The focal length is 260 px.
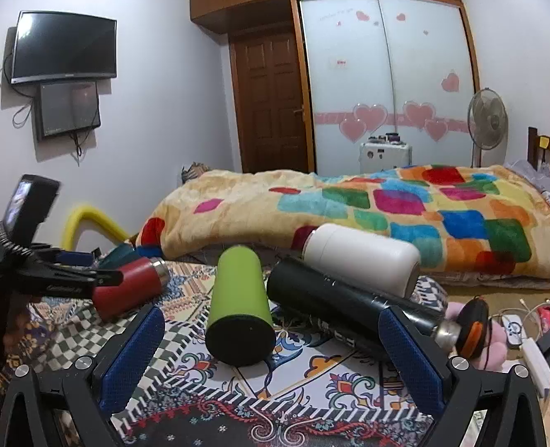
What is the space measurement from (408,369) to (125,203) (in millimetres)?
1694

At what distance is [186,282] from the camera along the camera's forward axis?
386 mm

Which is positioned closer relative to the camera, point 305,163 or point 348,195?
point 348,195

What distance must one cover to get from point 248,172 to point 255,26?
178.3cm

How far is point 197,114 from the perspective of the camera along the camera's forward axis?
2.178 m

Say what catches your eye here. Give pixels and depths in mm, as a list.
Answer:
- black cup [344,307]: 215 mm
- green cup [240,299]: 227 mm
- colourful blanket [360,212]: 648 mm
- white cup [360,255]: 268 mm
- red cup [129,286]: 304 mm

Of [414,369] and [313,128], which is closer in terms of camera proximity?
[414,369]

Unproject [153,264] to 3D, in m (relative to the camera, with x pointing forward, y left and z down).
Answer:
(0.338, 0.176, 0.058)

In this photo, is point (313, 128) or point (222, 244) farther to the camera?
point (313, 128)

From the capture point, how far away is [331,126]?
199.1 centimetres

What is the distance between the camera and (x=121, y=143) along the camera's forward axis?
1.368 metres

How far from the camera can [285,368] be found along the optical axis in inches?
8.36

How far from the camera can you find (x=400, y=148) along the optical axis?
60.35 inches

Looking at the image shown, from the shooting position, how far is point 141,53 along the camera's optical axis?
137.4 centimetres

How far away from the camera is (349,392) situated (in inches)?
7.07

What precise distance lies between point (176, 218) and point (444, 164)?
2.039 metres

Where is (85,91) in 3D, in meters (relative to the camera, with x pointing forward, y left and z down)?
(0.956, 1.004, -0.727)

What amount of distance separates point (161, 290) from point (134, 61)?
1.790m
